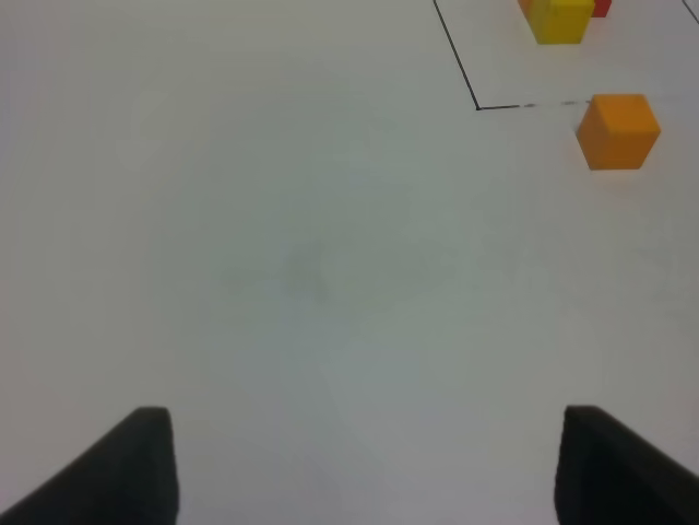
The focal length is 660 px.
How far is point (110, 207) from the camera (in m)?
0.465
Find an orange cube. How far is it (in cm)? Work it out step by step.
Position in the image: (619, 131)
Opposite edges: (577, 132), (660, 132)
Apparent span = 660 - 577 = 83 px
True span ≈ 6.2 cm
Distance from the camera = focal length × true span / apparent span = 660 × 6.2 / 83 = 49.3 cm
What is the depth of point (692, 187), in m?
0.499
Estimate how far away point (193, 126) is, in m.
0.518
